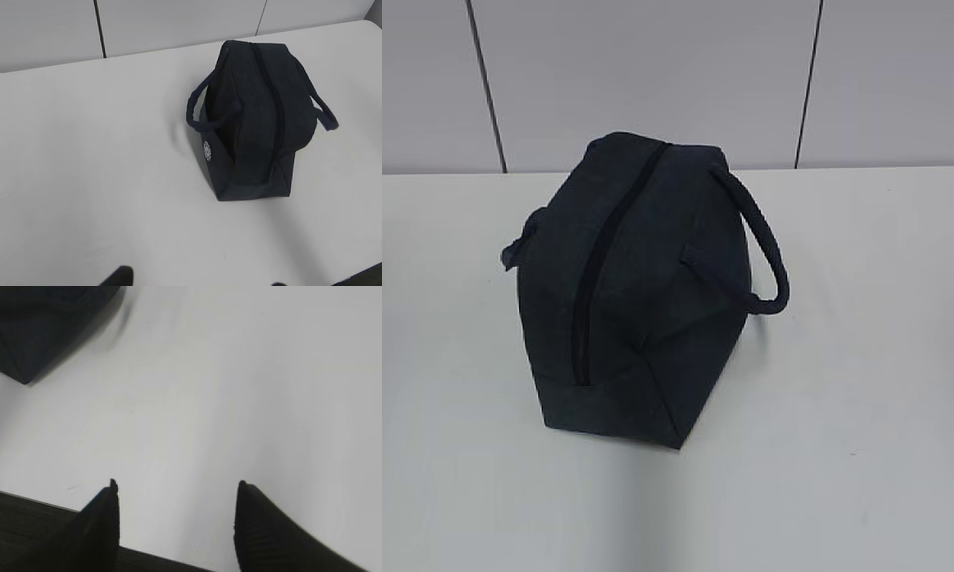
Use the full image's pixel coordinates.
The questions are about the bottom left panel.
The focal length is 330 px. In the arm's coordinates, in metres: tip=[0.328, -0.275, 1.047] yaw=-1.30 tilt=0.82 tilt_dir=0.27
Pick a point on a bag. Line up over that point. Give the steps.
Bag: at (29, 327)
Spot straight below the gripper: (172, 553)
Error right in the picture ~ -0.162 m
Error up in the picture ~ 0.243 m
Picture right, in the arm's axes = (cos(yaw), sin(yaw)) = (cos(-1.30), sin(-1.30)) = (0.267, -0.964)
Picture up, in the arm's axes = (-sin(yaw), cos(yaw)) = (0.964, 0.267)
Move = error right * picture right + error up * picture up = -0.162 * (0.267, -0.964) + 0.243 * (0.964, 0.267) = (0.191, 0.221) m
Goal = tip + move = (0.328, -0.275) + (0.191, 0.221) = (0.519, -0.054) m
Distance to move = sqrt(0.191**2 + 0.221**2) = 0.292 m
Already lined up (within 0.02 m)? 0.292 >= 0.02, so no
